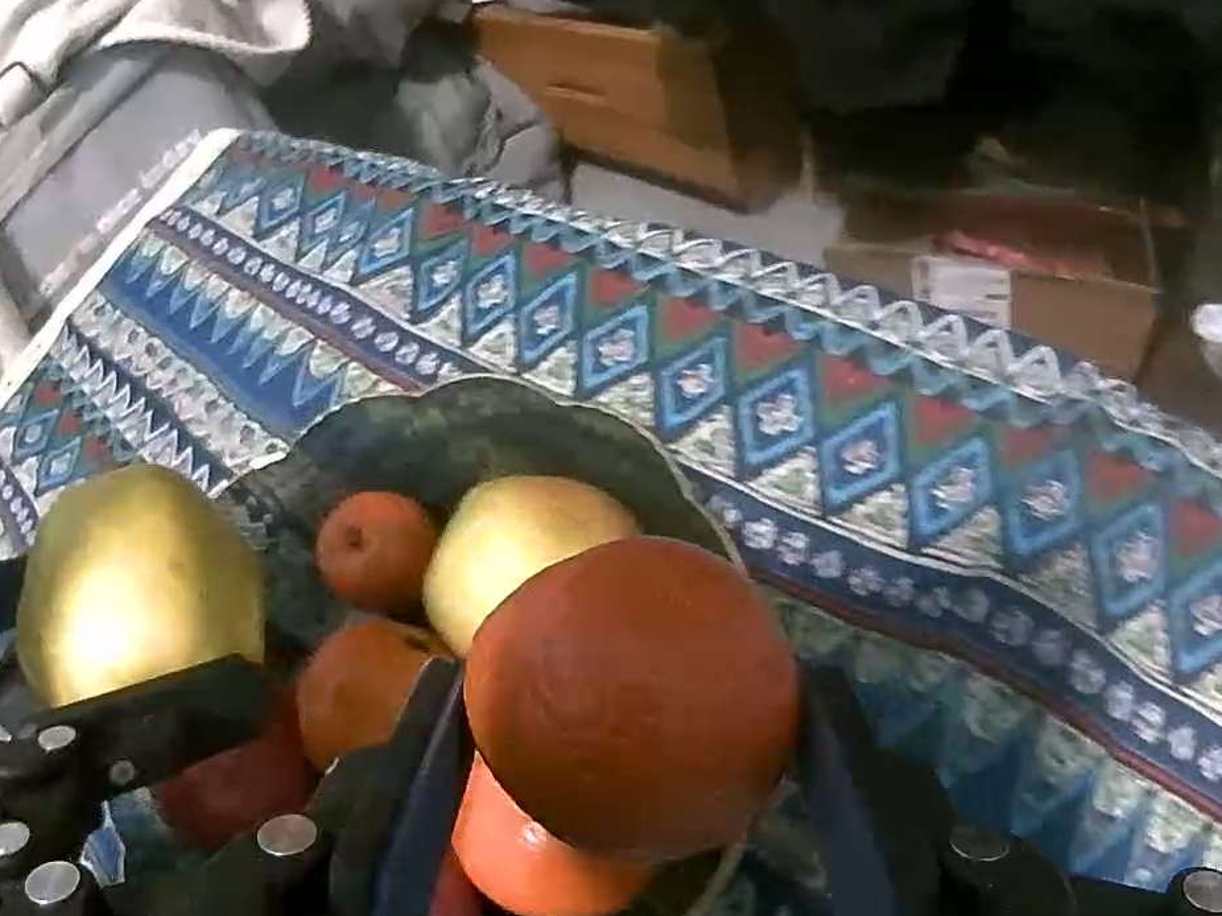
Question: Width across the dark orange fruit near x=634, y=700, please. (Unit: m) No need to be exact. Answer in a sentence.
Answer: A grasp on the dark orange fruit near x=634, y=700 requires a jaw opening of about 0.04 m.

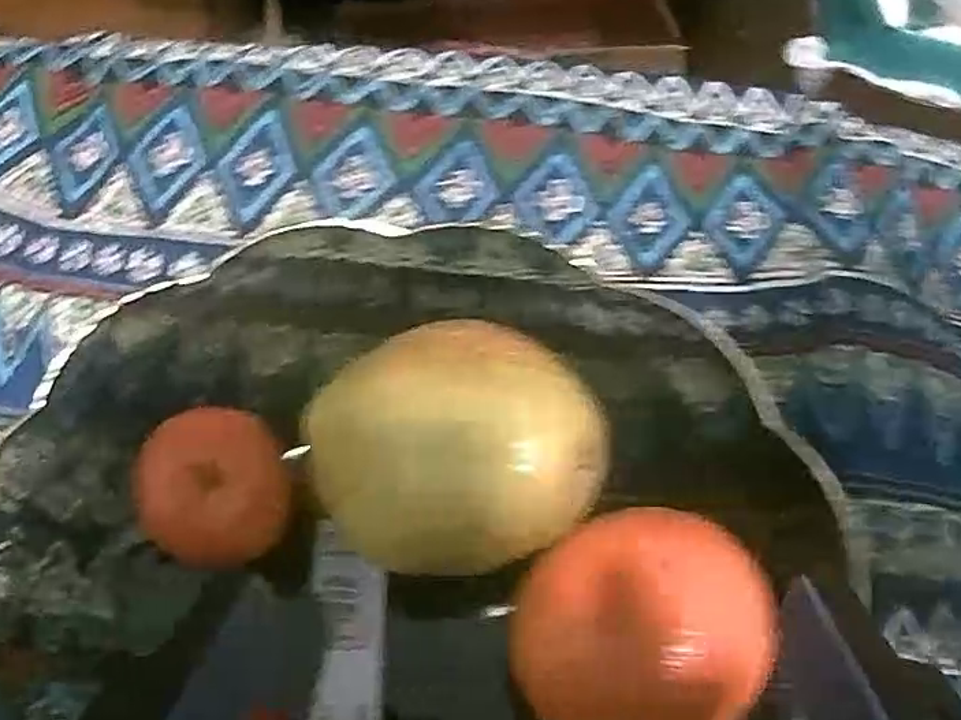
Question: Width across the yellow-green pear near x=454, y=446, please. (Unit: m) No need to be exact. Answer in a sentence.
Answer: A grasp on the yellow-green pear near x=454, y=446 requires a jaw opening of about 0.07 m.

